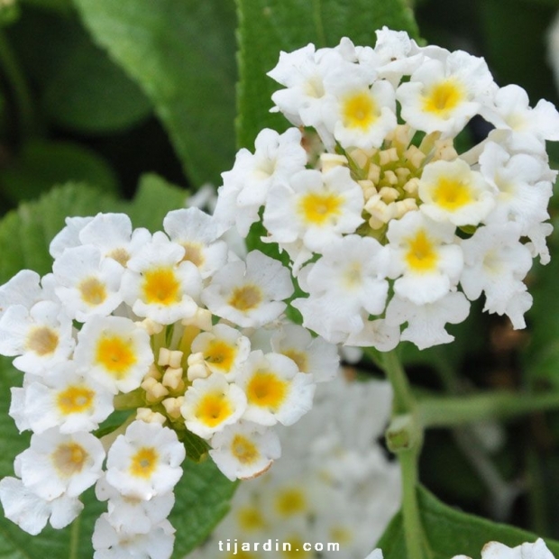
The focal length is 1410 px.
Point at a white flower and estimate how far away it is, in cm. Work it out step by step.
Pixel: (258, 176)
Edge pixels: (221, 221), (296, 128)
Span in the image = sqrt((296 - 221)^2 + (221 - 128)^2) = 119 px
Real span ≈ 1.1 cm
Distance from the camera = focal length * real span / span in the image = 1410 * 1.1 / 119 = 13.0 cm
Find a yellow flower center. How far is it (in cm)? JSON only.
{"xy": [444, 97], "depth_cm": 13.8}
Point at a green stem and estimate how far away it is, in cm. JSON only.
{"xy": [398, 383], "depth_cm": 16.0}
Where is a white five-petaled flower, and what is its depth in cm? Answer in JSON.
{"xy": [145, 461], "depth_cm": 13.4}
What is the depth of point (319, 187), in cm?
13.3
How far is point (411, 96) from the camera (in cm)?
13.7
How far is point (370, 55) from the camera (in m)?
0.14
